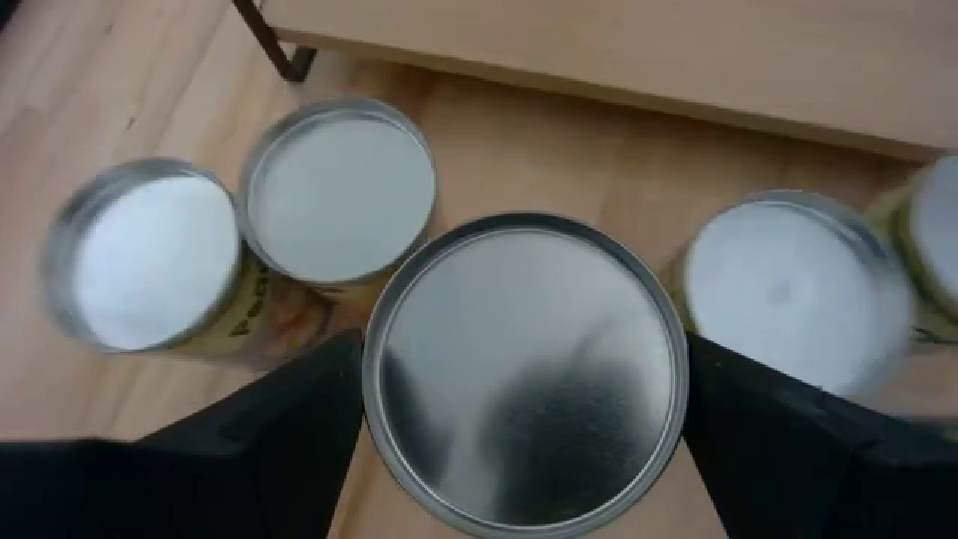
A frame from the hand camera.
Prompt: Should an alarm that triggers when the table can at (157,283) is right of the gripper in the camera view stay silent?
Response: yes

Prompt: Tap the round shiny-topped can at (527,360) on its right side, camera view. Does the round shiny-topped can at (527,360) end up closer or farther, relative to the table can at (157,283)?
Response: closer

Prompt: If they were exactly equal in size, which would fill more of the frame: the table can at (157,283) or the round shiny-topped can at (527,360)?
Response: the round shiny-topped can

Prompt: Is `depth(the table can at (157,283)) - depth(the round shiny-topped can at (527,360))` negative or positive?
Response: positive

